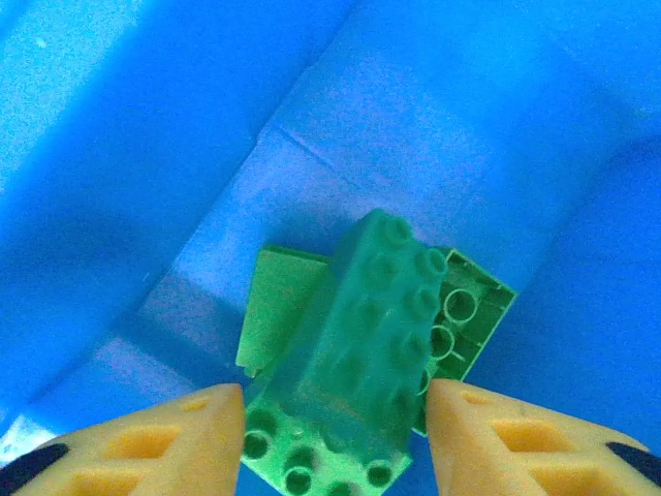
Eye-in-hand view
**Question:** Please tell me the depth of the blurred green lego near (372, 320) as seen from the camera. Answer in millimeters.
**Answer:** 102 mm

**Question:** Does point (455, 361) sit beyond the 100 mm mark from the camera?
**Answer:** yep

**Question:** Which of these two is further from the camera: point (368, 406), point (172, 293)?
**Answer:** point (172, 293)

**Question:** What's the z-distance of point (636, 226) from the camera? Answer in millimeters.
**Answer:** 152 mm

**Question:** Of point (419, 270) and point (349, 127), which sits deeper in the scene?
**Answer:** point (349, 127)

